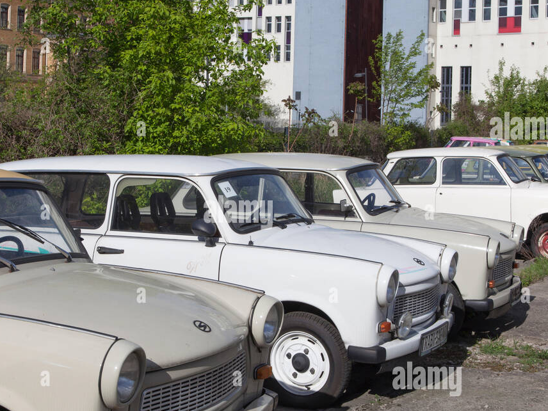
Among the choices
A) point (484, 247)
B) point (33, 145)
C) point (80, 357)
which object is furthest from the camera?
point (33, 145)

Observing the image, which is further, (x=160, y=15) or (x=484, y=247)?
(x=160, y=15)

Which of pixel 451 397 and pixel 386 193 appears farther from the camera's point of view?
pixel 386 193

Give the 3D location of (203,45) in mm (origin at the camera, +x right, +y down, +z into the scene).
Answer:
(-1225, -2754, 14139)

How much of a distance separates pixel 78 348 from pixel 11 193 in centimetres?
174

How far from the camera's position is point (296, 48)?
238 ft

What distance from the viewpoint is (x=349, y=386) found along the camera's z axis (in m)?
6.76

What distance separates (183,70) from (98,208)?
7.86 metres

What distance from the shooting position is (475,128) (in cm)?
5461

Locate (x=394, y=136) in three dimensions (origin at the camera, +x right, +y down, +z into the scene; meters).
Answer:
(4.86, -2.77, 33.25)

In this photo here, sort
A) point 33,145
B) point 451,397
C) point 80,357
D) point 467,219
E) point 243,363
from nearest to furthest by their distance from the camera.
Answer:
1. point 80,357
2. point 243,363
3. point 451,397
4. point 467,219
5. point 33,145

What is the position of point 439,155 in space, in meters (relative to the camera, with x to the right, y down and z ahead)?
(2.65, -0.80, 13.22)

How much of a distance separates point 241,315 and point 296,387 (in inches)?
70.7

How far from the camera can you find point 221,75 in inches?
589

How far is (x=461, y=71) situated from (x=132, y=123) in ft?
185

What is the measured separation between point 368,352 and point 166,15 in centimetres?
963

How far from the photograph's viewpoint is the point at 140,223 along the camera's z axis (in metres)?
6.65

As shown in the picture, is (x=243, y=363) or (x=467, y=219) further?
(x=467, y=219)

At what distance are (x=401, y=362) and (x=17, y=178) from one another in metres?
3.08

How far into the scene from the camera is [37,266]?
4.62m

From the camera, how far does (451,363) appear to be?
7.56 metres

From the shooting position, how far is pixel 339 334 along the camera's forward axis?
5943mm

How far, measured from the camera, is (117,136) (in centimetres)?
1426
